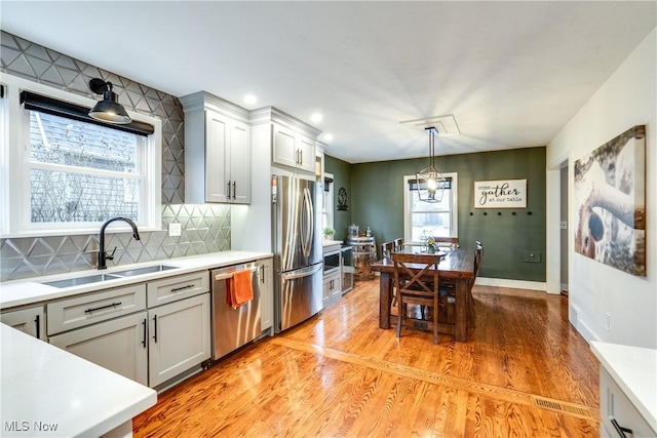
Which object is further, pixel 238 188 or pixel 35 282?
pixel 238 188

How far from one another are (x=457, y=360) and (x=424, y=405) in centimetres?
81

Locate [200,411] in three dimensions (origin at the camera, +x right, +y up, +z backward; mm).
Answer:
(-839, -1267, -2021)

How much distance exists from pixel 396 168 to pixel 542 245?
2883 millimetres

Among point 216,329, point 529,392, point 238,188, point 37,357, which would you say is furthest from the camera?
point 238,188

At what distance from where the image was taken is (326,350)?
2.94m

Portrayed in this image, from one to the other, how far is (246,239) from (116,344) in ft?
5.45

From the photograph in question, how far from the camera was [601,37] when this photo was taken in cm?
203

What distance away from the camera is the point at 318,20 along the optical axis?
73.0 inches

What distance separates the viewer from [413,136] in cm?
453

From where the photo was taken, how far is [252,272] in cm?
296

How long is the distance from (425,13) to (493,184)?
4.43 metres

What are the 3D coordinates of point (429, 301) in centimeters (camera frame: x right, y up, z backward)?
(103, -84, -314)

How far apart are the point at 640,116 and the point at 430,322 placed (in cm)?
239

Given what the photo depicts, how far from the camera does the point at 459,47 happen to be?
2.14 metres

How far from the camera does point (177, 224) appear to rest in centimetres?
298

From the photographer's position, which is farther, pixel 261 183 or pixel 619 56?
pixel 261 183

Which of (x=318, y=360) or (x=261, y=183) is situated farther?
(x=261, y=183)

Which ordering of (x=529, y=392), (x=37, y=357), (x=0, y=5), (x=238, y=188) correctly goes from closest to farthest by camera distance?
(x=37, y=357) < (x=0, y=5) < (x=529, y=392) < (x=238, y=188)

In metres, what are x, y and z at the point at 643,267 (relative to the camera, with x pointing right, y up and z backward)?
(2.09, -0.32, -2.04)

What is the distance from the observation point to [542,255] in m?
5.18

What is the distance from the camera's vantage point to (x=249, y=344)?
3.07 m

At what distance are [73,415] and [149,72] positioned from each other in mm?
2610
